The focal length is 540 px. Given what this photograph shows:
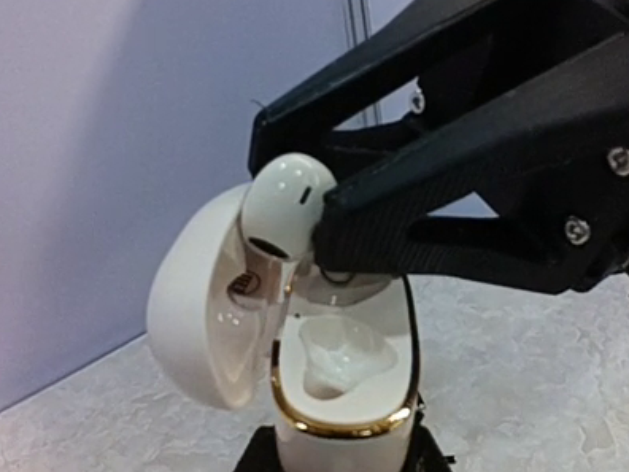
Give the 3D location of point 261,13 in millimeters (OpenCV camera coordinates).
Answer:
(-78, -313, 719)

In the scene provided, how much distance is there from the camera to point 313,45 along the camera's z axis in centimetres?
80.8

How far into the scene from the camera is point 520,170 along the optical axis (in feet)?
0.287

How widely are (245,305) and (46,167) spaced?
0.548m

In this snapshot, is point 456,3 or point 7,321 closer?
point 456,3

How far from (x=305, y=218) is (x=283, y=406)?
3.0 centimetres

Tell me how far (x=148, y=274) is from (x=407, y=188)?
633mm

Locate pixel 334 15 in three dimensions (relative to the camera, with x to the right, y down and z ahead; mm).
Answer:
(31, -358, 828)

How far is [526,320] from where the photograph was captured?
0.564 m

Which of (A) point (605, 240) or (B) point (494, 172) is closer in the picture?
(B) point (494, 172)

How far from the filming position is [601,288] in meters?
0.584

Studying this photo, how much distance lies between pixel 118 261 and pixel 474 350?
0.423 m

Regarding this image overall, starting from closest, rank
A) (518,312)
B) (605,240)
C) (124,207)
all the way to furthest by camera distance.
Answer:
(605,240), (518,312), (124,207)

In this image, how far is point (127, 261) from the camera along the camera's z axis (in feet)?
2.115

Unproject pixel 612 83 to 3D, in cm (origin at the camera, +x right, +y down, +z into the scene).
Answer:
(5.4, -2.7, 8.5)

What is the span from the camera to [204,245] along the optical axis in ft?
0.272

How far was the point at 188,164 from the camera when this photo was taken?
2.246 feet

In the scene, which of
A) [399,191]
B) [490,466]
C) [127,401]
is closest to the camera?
[399,191]

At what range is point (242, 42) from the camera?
70.7cm

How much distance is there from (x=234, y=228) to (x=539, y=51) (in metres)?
0.086

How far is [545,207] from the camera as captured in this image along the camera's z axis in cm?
11.5

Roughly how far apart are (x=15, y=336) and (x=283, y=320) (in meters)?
0.582

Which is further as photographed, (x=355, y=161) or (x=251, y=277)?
(x=355, y=161)
